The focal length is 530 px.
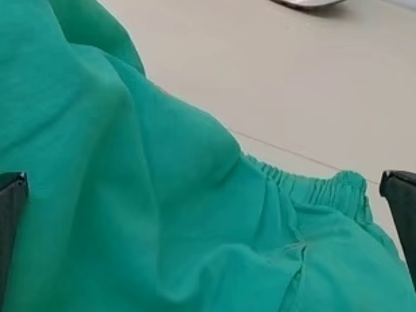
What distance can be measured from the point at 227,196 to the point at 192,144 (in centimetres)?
2.2

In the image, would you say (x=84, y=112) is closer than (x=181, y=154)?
Yes

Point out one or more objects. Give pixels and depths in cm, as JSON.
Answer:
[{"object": "gathered waistband", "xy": [318, 194], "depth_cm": 20.5}]

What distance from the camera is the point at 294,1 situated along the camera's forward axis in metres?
0.476

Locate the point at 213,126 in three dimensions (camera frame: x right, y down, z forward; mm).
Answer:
(2, -10, 178)

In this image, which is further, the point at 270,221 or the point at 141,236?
the point at 270,221

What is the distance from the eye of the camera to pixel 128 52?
0.542ft

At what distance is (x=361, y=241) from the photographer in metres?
0.176

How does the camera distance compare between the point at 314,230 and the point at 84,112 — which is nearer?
the point at 84,112

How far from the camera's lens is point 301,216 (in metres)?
0.192

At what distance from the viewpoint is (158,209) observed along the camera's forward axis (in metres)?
0.145

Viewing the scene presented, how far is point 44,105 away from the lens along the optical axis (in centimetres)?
10.8

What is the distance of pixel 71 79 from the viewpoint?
115mm

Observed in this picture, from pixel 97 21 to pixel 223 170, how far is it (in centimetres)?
6.3

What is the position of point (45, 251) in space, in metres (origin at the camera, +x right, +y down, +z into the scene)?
(-0.032, 0.019, 0.102)

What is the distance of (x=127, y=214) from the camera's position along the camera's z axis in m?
0.130

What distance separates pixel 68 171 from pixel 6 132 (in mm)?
15

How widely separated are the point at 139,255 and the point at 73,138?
0.033 m
